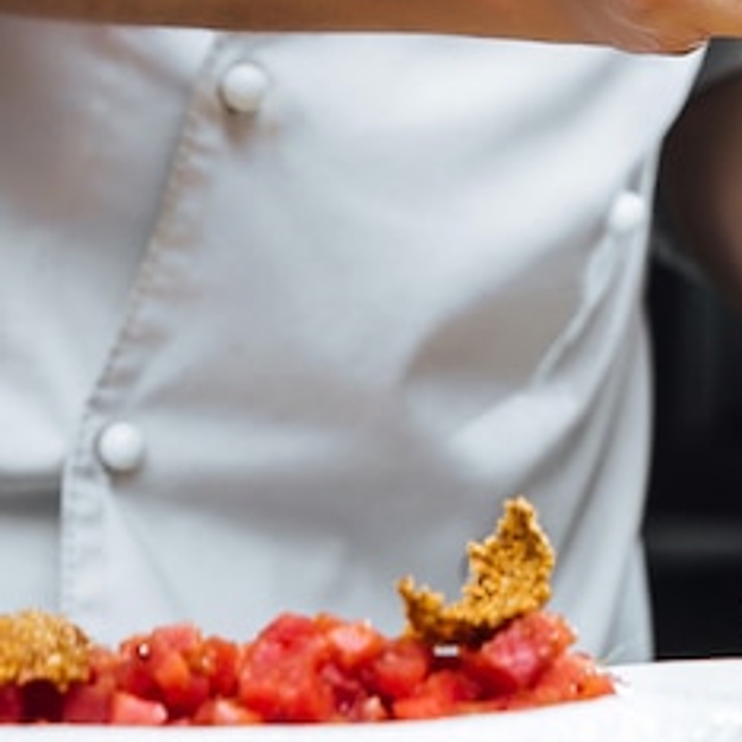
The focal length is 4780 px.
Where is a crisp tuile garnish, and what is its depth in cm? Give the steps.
Pixel: (486, 585)
Endpoints: (420, 638), (546, 537)
Span in pixels = sqrt((546 - 420)^2 + (638 - 537)^2) = 161 px
Physical span ≈ 3.5 cm
Distance = focal length * physical span / span in pixels = 4780 * 3.5 / 161 = 103.9 cm
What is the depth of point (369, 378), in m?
1.27
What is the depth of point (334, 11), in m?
1.16
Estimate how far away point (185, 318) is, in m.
1.25
